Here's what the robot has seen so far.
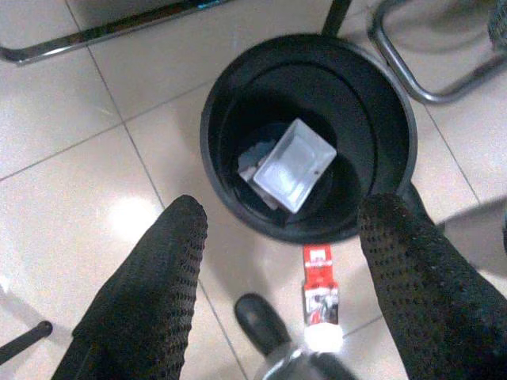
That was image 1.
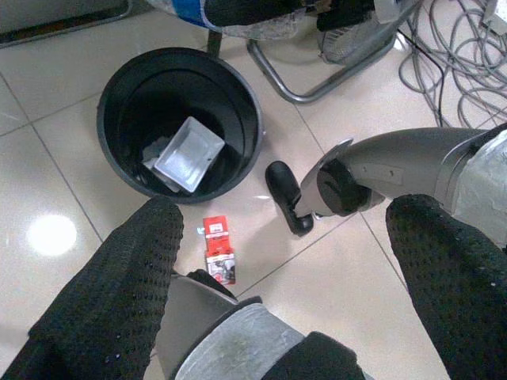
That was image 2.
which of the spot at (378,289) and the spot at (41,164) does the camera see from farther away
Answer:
The spot at (378,289)
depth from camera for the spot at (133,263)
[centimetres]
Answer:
About 6.7 cm
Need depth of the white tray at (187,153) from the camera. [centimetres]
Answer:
About 68.5 cm
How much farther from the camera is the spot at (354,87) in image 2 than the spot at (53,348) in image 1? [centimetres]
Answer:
27.6 cm
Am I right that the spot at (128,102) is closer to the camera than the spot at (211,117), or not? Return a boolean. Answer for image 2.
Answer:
True
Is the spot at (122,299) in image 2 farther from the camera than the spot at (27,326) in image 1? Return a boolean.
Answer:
False
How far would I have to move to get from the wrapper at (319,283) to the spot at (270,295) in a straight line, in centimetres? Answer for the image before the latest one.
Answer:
About 9.1 cm
